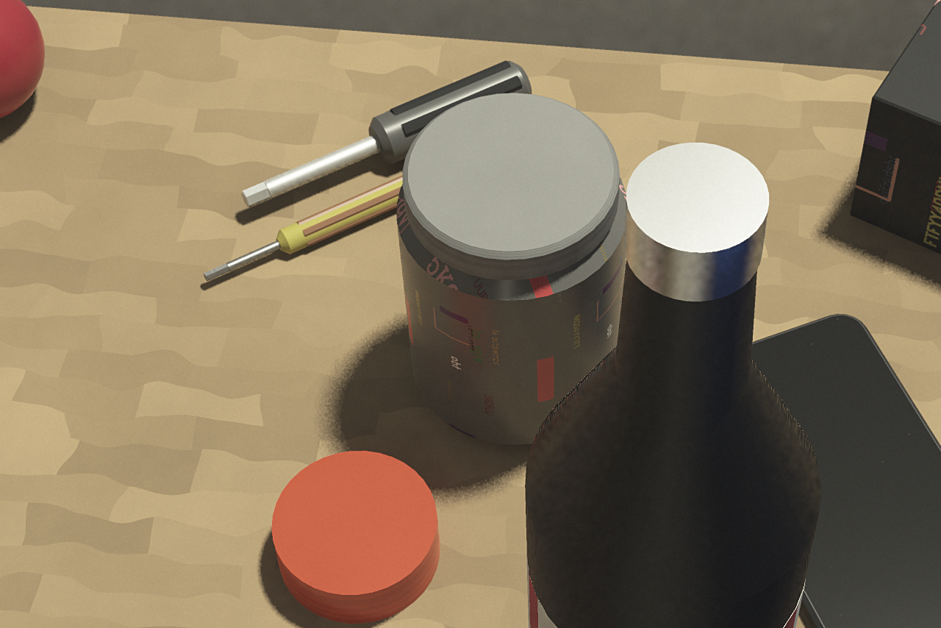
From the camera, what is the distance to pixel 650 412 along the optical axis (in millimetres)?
460

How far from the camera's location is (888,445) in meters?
0.723

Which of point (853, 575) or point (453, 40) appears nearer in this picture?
point (853, 575)

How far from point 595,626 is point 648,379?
0.284 feet

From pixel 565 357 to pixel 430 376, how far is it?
0.057 metres

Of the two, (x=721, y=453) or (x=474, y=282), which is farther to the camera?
(x=474, y=282)

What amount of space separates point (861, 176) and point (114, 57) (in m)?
0.325

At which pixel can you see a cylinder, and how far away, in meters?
(356,537), 0.694 meters

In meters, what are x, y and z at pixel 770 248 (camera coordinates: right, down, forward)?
(0.119, -0.026, 0.789)

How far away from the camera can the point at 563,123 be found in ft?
2.224

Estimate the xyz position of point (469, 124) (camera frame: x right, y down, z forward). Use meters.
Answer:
(0.000, -0.065, 0.679)

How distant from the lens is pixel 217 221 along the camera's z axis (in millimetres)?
807

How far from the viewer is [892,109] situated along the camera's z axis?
0.738m

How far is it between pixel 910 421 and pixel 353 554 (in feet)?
0.691

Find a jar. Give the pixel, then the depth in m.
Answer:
(509, 259), 0.647 m

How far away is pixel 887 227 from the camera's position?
0.789m

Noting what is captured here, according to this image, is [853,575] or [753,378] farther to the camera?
[853,575]

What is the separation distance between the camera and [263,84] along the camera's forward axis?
851 millimetres

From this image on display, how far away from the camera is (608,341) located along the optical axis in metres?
0.709
